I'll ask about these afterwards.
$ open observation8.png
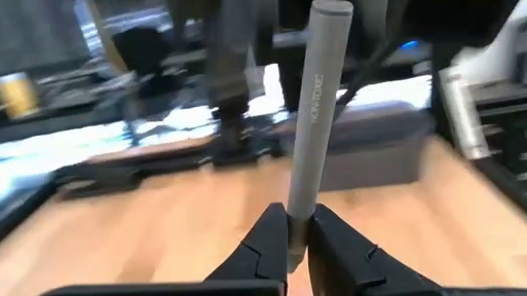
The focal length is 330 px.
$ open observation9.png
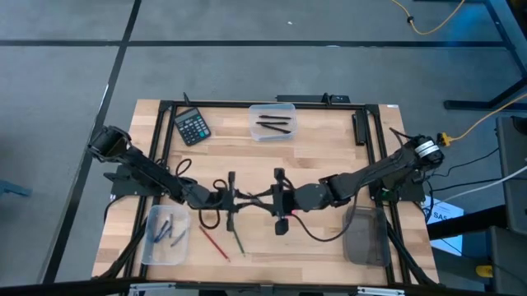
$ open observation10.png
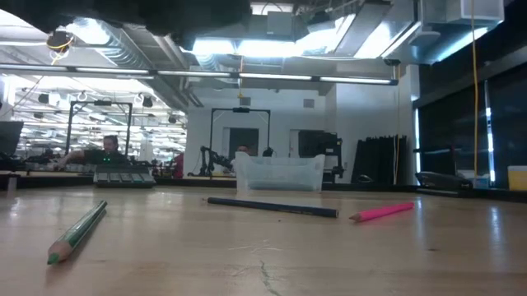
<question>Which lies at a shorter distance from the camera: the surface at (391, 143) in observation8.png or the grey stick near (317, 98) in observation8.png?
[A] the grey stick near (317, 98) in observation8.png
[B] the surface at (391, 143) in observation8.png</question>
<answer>[A] the grey stick near (317, 98) in observation8.png</answer>
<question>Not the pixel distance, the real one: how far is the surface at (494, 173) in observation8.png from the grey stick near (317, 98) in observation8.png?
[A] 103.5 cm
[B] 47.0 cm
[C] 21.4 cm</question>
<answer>[B] 47.0 cm</answer>
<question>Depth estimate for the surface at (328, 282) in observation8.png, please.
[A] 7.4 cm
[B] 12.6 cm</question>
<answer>[A] 7.4 cm</answer>
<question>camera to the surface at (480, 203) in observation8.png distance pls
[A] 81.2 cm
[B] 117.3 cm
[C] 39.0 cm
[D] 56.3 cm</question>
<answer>[C] 39.0 cm</answer>
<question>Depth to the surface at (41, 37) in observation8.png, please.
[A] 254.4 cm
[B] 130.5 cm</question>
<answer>[A] 254.4 cm</answer>
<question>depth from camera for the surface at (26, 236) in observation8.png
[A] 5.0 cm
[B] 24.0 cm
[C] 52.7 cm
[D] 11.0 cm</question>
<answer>[C] 52.7 cm</answer>
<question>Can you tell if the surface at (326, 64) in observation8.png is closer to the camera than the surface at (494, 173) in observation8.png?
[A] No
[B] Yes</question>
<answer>[B] Yes</answer>
